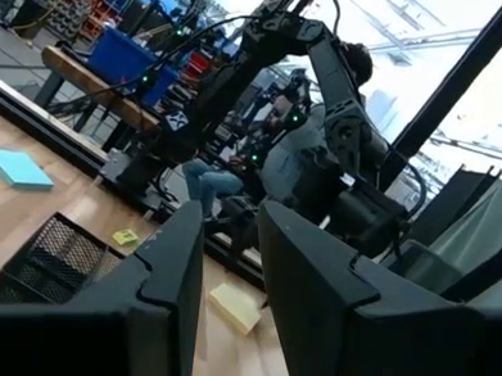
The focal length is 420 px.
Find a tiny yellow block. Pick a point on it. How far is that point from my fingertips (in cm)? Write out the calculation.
Where the fingertips would meet: at (239, 223), depth ≈ 11.0 cm
Tiny yellow block: at (236, 306), depth ≈ 66.3 cm
Ahead = object depth - fingertip depth = 66.3 - 11.0 = 55.3 cm
Right of the fingertips ≈ 4.8 cm
Down from the fingertips ≈ 22.9 cm
Straight-line distance = √(ahead² + right² + down²) = √(55.3² + 4.8² + 22.9²) = 60.0 cm
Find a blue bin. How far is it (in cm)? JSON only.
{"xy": [122, 58], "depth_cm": 206.6}
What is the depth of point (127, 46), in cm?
206.1
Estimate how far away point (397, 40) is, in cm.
459.2
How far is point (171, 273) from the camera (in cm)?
6.6
